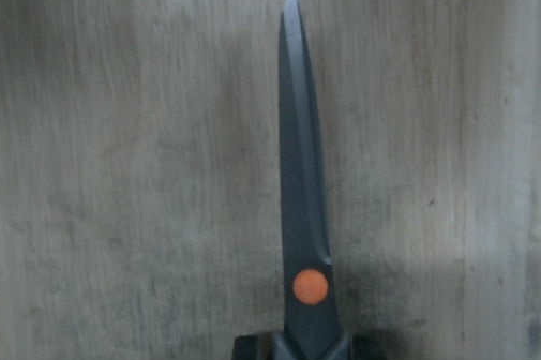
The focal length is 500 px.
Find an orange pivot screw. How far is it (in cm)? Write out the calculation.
Pixel: (310, 286)
Endpoints: (292, 286), (328, 286)
Span in pixels = 328 − 292 = 36 px
True span ≈ 1.0 cm
Depth = focal length × true span ÷ span in pixels = 500 × 1.0 ÷ 36 = 13.9 cm
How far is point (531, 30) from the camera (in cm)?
13.1
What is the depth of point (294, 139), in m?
0.14
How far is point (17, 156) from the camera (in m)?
0.15
